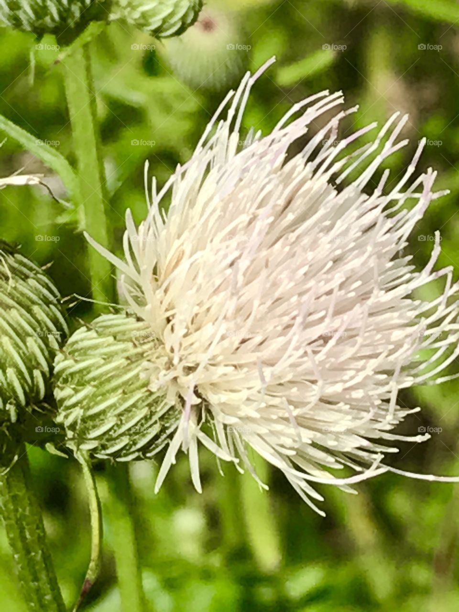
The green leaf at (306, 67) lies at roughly 17 centimetres from the camera.
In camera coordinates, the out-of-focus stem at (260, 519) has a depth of 18 centimetres.
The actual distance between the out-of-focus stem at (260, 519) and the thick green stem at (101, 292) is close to 5 centimetres.
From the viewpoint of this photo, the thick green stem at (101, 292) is 17 centimetres away.
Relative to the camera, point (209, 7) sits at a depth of 17 centimetres.
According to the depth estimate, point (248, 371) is 15 centimetres from the camera.
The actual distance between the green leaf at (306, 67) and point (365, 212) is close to 3 centimetres.
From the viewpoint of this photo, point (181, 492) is 18 centimetres away.
